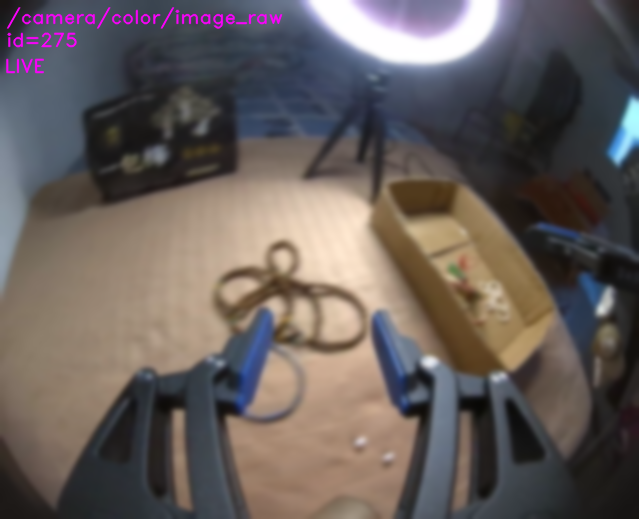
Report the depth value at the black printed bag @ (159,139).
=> The camera sees the black printed bag @ (159,139) at a depth of 258 mm.
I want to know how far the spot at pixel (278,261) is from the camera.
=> The range from the camera to the spot at pixel (278,261) is 265 mm.
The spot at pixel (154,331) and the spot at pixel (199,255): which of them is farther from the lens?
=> Of the pair the spot at pixel (154,331) and the spot at pixel (199,255), the one farther out is the spot at pixel (199,255).
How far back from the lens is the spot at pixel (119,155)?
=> From where the picture was taken, the spot at pixel (119,155) is about 234 mm away.
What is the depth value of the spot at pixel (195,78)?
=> In camera coordinates, the spot at pixel (195,78) has a depth of 674 mm.
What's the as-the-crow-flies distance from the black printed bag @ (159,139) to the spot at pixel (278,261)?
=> The direct distance between the black printed bag @ (159,139) and the spot at pixel (278,261) works out to 239 mm.
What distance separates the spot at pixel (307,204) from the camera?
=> The depth at the spot at pixel (307,204) is 334 mm.
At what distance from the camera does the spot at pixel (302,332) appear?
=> The depth at the spot at pixel (302,332) is 219 mm.
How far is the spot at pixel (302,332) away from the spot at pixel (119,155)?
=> The straight-line distance between the spot at pixel (302,332) and the spot at pixel (119,155) is 332 mm.
